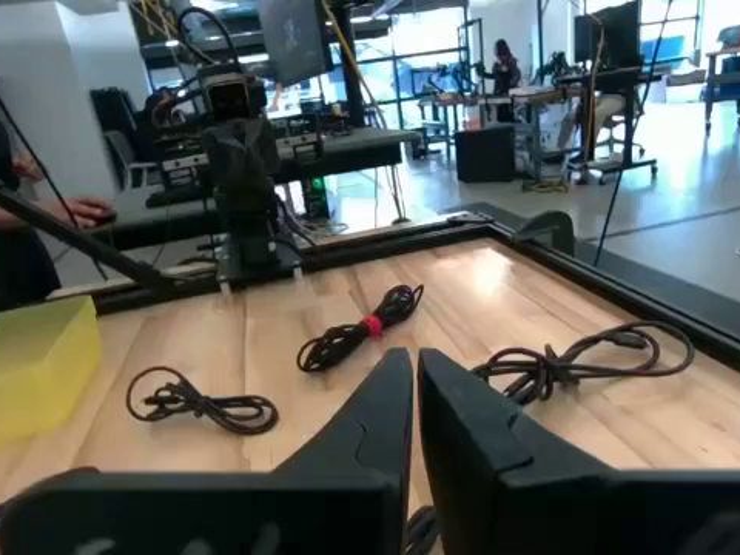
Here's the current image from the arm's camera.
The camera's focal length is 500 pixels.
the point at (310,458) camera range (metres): 0.06
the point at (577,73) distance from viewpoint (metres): 4.95
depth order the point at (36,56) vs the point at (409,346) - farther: point at (36,56)
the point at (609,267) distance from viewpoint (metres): 2.82
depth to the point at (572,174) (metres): 4.99
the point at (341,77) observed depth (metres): 1.33
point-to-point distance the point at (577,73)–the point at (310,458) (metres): 5.67
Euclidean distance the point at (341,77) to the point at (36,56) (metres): 5.63
